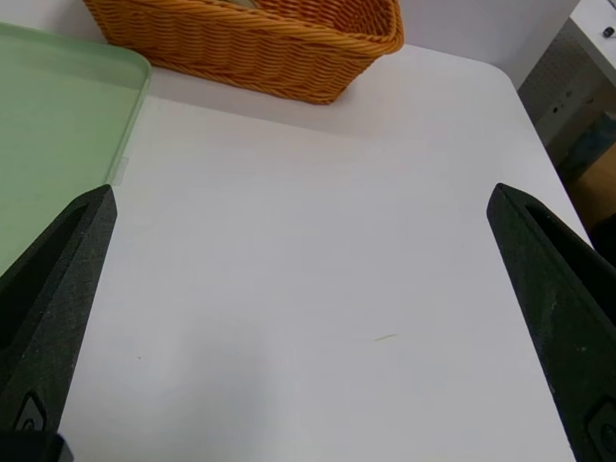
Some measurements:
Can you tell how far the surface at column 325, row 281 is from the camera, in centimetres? 33.7 centimetres
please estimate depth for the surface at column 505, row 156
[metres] 0.494 metres
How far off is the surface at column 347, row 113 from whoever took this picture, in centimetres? 47.4 centimetres
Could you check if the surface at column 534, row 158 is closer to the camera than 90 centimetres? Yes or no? Yes
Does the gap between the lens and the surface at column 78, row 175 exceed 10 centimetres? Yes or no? Yes
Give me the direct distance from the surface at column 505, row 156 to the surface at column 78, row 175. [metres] 0.390 metres
